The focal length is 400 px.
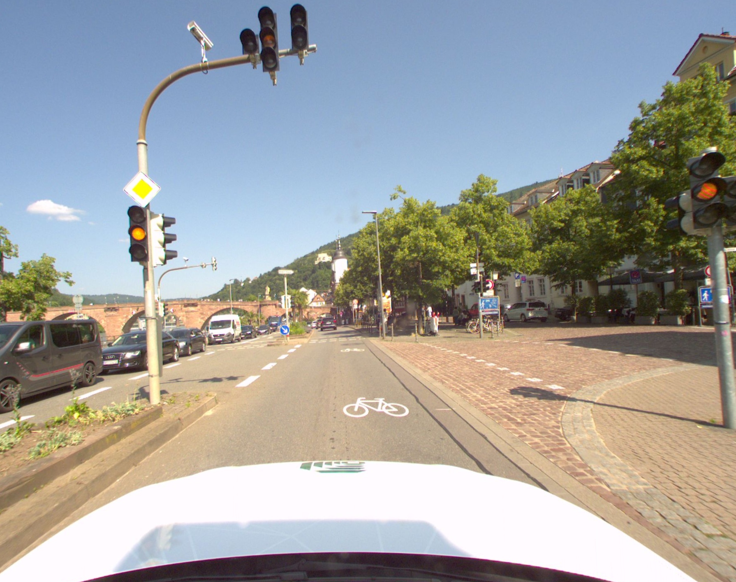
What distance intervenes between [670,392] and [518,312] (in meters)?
27.1

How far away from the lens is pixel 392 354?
46.9 ft

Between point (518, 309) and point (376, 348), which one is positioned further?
point (518, 309)

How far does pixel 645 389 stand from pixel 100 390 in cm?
1189

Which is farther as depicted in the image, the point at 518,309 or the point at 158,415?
the point at 518,309

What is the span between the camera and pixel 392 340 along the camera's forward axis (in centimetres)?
2093

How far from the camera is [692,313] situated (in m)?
21.7

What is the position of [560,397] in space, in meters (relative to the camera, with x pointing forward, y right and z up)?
(6.72, 3.06, -1.71)

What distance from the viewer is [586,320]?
93.3 ft

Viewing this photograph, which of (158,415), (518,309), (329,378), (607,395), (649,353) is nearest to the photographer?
(158,415)

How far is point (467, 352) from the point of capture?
13251 mm

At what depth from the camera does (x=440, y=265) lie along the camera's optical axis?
23.2 m

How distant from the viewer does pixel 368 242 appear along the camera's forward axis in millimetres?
29316

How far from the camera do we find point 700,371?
8.79 m

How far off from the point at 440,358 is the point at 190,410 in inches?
323

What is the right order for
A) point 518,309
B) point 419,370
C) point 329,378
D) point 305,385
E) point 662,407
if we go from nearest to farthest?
1. point 662,407
2. point 305,385
3. point 329,378
4. point 419,370
5. point 518,309

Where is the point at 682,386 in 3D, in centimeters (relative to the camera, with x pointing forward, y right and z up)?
(747, 540, -165)

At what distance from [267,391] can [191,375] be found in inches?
191

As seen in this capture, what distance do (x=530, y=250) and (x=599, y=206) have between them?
7.67 metres

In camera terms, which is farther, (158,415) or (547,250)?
(547,250)

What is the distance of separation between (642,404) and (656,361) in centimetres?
481

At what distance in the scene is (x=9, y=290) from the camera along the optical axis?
13666mm

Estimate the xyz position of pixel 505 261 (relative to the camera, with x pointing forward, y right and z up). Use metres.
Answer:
(25.85, 8.40, 1.77)
